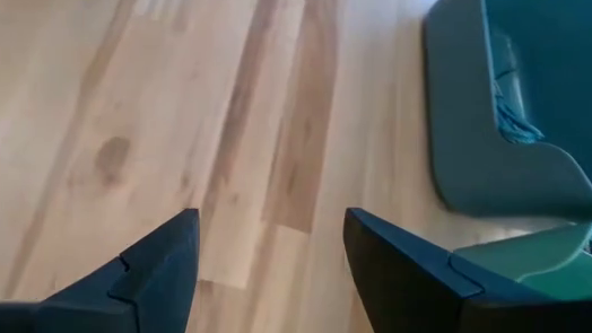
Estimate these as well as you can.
(1) Along the approach vector, what's the offset from the TCP to the teal bin located at (546, 260) (centimeters)? Tell me briefly.
Solution: Around 9.1 centimetres to go.
(2) Which way and how far, horizontally and vertically, to line the fingers up with the teal bin located at (546, 260) (centimeters)? Answer in a sentence.
Solution: Adjust 17.5 centimetres right and 8.1 centimetres down.
